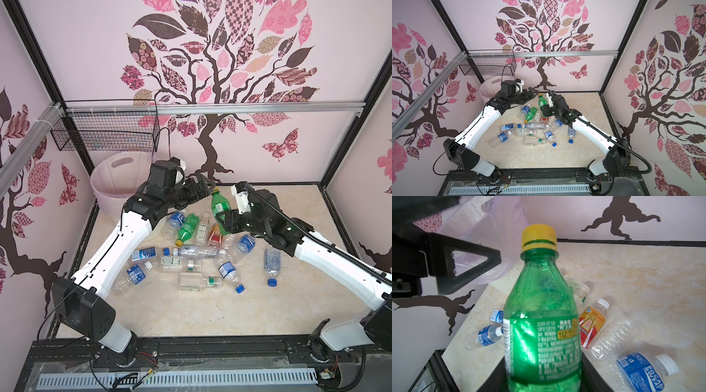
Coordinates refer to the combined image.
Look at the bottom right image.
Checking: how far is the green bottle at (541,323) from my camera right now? The camera is 6.0 cm from the green bottle at (541,323).
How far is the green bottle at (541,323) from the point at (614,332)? Close to 28.3 cm.
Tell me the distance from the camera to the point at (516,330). That's 6.3 cm.
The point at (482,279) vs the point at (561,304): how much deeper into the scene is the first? Roughly 22.3 cm.
